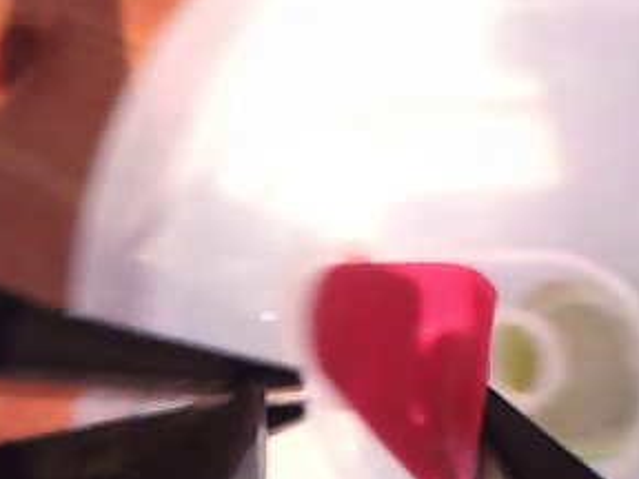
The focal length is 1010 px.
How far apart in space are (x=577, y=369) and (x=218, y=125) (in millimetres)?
100

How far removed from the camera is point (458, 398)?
0.387 feet

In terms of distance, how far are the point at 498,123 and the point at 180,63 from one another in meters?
0.083

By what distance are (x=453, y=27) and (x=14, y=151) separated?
146mm

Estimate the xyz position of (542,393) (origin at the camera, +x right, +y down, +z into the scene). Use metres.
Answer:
(0.044, 0.031, 0.200)

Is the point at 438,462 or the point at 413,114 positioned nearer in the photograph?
the point at 438,462

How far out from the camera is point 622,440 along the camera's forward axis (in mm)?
191

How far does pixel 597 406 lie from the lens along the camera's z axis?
0.636ft

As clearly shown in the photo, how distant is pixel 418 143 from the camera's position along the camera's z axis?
0.214 m

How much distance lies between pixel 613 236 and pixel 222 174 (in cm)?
9.3

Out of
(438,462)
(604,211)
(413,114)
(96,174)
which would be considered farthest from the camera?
(96,174)

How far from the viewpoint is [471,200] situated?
0.682 feet

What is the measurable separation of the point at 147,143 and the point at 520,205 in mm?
97

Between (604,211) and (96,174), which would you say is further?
(96,174)

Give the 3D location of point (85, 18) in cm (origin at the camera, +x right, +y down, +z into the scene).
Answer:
(-6.4, -6.1, 27.8)

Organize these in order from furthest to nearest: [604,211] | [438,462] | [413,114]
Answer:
[413,114]
[604,211]
[438,462]

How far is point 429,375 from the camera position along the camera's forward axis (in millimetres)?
123

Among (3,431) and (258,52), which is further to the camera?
(3,431)

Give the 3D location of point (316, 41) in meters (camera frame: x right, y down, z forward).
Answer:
(-0.001, -0.045, 0.225)

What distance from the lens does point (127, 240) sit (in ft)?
0.825

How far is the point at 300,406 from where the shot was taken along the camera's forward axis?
157 mm

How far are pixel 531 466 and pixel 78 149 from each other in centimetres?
20.0

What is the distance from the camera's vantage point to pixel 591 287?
0.637ft
